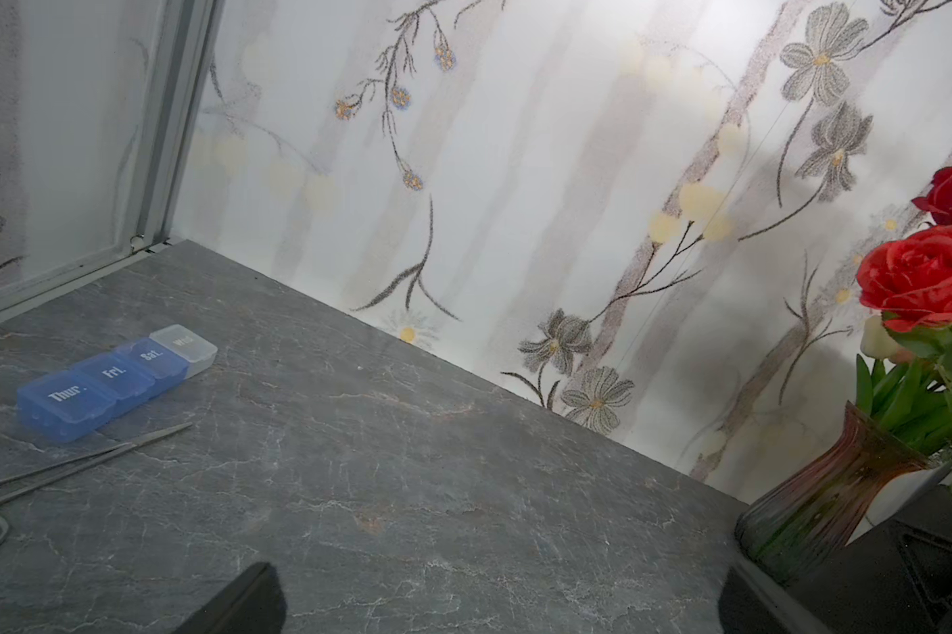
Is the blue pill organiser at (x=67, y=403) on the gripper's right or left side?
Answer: left
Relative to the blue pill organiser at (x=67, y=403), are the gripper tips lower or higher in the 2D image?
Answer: lower
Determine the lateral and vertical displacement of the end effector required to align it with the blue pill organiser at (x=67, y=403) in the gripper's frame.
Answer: left by 9.7 in; down by 2.6 in
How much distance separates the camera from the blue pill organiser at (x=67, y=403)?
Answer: 10.3 in
